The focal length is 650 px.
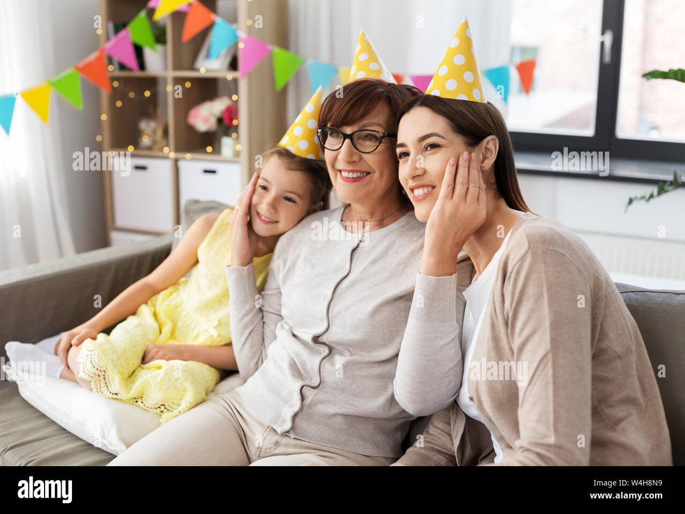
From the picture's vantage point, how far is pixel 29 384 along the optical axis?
5.32 feet

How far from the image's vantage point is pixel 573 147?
10.3 ft

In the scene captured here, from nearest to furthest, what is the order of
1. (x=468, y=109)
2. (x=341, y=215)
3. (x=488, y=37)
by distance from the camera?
(x=468, y=109)
(x=341, y=215)
(x=488, y=37)

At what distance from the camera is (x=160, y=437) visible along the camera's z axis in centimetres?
132

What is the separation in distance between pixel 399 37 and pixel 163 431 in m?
2.47

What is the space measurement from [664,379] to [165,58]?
301 cm

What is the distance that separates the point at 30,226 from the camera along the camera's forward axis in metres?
3.44

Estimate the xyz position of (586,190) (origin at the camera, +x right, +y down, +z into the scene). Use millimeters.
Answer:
(1100, -301, 2944)

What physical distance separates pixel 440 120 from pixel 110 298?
1.29 meters

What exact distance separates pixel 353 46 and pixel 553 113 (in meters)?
1.07

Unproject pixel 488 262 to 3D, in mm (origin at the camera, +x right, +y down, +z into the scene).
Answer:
(262, 9, 1174)

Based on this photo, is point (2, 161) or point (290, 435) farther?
point (2, 161)

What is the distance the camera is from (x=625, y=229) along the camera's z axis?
113 inches

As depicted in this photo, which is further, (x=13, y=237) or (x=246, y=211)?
(x=13, y=237)

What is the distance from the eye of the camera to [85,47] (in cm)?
363

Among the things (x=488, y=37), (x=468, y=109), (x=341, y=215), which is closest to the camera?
(x=468, y=109)

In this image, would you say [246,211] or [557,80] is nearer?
[246,211]

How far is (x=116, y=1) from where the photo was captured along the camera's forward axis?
3.48m

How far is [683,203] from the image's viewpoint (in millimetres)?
2732

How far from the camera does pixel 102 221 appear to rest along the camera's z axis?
393cm

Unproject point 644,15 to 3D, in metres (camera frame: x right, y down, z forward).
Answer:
(1.36, -1.09, 2.95)

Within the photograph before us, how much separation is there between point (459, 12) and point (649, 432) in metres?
2.48

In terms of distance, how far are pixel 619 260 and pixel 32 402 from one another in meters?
2.21
